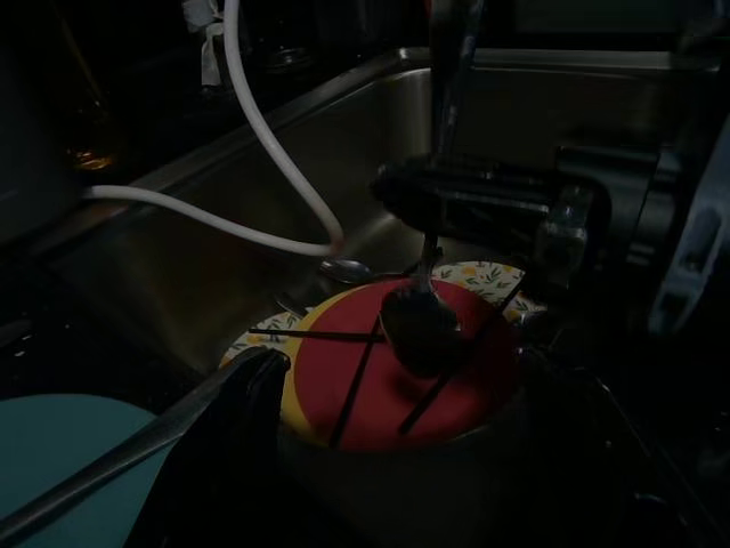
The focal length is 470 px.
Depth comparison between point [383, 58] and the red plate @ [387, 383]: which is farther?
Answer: point [383, 58]
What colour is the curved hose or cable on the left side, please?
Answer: White or pale pinkish.
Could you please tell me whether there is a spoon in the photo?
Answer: Yes, there is a spoon in the photo.
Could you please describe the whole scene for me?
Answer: This is a dimly lit view of a metal sink with plates, spoons and thin dark sticks in it. A pale hose or cable curves down into the sink from the left, and dark gripper parts reach into view. Part of a round teal item is visible at the lower left.
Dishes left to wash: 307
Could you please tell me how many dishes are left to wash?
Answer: There are 307 dishes left to wash.
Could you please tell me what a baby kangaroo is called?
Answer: A joey.
